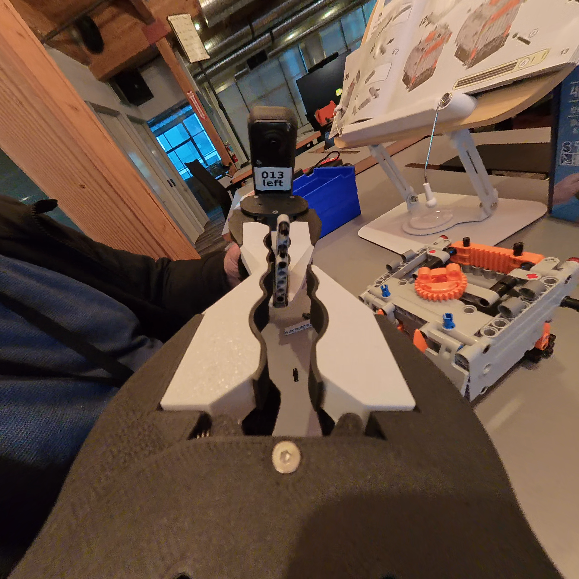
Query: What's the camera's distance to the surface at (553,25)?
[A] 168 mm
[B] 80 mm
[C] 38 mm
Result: [A]
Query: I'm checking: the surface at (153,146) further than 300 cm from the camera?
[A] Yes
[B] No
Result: [A]
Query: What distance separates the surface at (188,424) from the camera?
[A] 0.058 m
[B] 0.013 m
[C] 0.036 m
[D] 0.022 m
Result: [A]
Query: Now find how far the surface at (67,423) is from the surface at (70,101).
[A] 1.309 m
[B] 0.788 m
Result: [B]
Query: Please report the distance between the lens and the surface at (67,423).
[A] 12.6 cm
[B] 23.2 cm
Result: [B]
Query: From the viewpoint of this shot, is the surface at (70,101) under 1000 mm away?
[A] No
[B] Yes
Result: [B]
